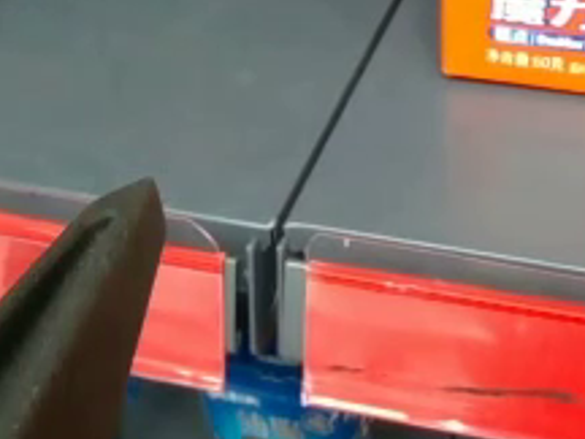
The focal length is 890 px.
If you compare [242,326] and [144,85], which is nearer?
[242,326]

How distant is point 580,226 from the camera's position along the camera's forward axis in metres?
0.234

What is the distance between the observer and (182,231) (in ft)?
0.842

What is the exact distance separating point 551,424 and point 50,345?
173 millimetres

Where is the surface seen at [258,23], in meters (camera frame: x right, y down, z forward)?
(-0.011, -0.072, 0.333)

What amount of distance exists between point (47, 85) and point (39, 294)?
0.225 metres

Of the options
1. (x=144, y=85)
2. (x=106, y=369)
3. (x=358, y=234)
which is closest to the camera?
(x=106, y=369)

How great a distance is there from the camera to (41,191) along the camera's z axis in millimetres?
269

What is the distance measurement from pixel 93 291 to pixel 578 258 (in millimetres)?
156

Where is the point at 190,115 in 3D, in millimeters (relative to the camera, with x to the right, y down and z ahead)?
(-31, -33, 293)

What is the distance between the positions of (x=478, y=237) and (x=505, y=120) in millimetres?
57

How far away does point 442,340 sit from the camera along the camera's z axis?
0.234 meters

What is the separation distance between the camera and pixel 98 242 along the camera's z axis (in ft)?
0.358

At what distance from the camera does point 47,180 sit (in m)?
0.272

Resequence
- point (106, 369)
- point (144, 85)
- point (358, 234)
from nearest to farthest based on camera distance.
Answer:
point (106, 369) < point (358, 234) < point (144, 85)

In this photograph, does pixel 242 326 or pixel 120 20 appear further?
pixel 120 20

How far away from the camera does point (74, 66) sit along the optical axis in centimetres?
32.1

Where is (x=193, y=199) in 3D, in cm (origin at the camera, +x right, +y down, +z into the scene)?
(-2.7, -0.6, 26.1)

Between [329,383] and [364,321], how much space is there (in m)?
0.024

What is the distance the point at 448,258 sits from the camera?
9.12 inches

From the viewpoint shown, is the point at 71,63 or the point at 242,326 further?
the point at 71,63

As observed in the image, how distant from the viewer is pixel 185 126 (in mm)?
289

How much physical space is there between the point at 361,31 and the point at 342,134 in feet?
0.206
